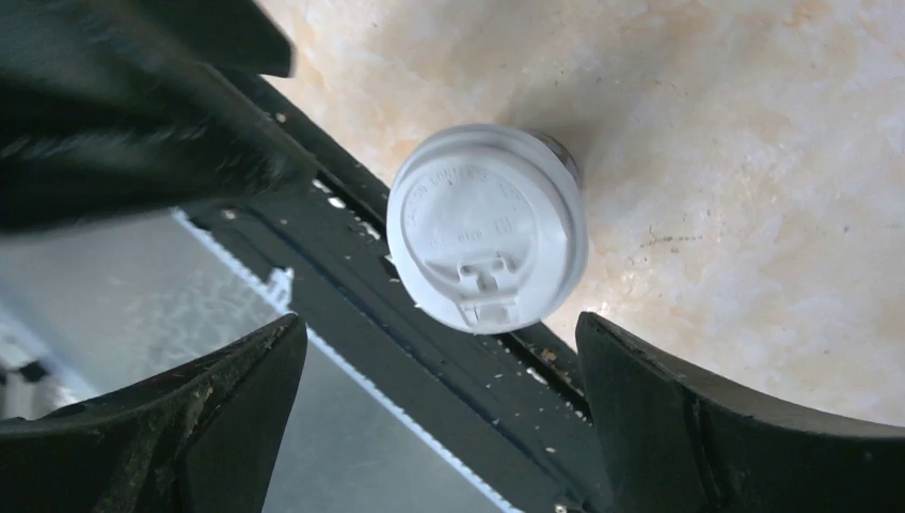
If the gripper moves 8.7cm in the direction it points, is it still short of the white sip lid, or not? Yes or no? no
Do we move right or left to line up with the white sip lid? right
